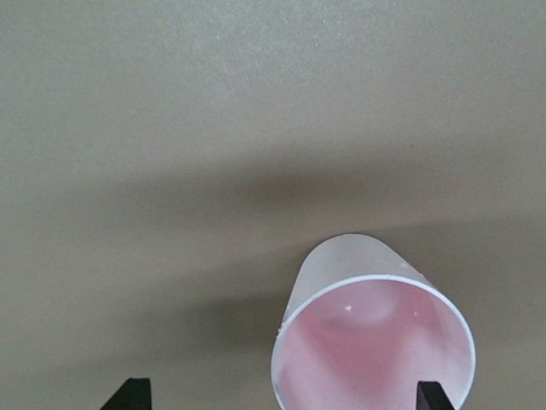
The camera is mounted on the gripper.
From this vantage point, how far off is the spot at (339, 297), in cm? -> about 23.5 cm
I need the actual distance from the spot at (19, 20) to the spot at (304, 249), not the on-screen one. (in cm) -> about 16.9 cm
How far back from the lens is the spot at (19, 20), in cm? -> about 21.6 cm
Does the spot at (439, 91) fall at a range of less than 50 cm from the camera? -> yes
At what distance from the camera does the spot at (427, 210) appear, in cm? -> about 22.8 cm
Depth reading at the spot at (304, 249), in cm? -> about 23.5 cm
